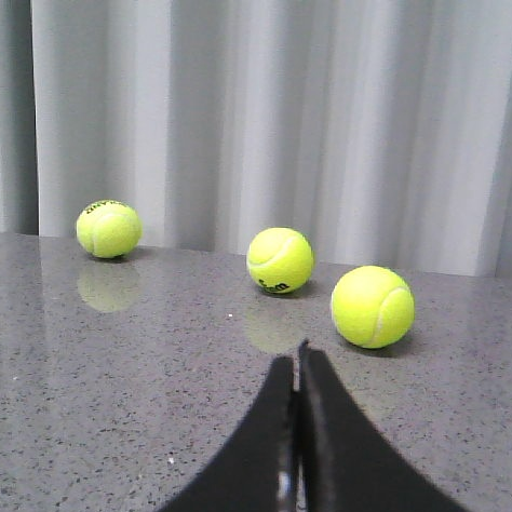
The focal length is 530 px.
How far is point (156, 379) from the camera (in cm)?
35.6
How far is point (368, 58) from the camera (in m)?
0.612
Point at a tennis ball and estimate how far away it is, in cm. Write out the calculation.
Pixel: (372, 301)
Opposite edges: (333, 322), (410, 291)
Size in pixels = √((410 - 333)² + (322 - 291)²) = 83 px
Real size ≈ 6.5 cm
Distance = focal length × real size / size in pixels = 530 × 6.5 / 83 = 41.5 cm
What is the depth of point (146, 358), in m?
0.385
